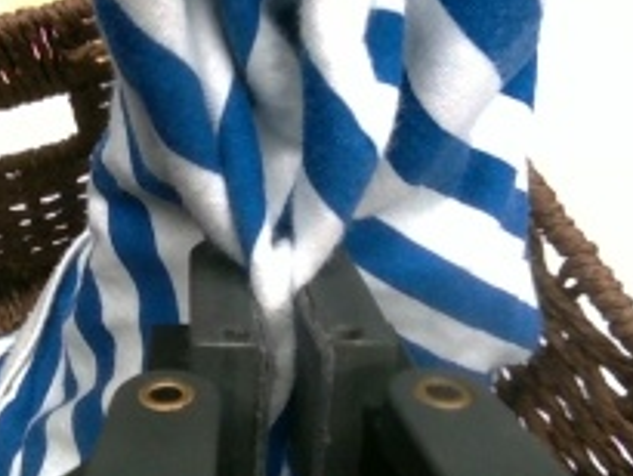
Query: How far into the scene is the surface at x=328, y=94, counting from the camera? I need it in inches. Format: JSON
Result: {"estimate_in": 3.4}
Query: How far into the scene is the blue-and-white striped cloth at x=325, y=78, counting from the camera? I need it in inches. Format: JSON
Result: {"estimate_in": 3.4}
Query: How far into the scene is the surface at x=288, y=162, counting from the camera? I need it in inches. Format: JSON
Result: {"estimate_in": 3.7}
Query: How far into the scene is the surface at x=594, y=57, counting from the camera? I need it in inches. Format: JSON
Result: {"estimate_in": 14.1}
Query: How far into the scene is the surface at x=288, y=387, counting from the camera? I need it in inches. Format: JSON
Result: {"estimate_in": 3.7}
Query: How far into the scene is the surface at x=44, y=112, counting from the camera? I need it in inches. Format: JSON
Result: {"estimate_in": 11.6}
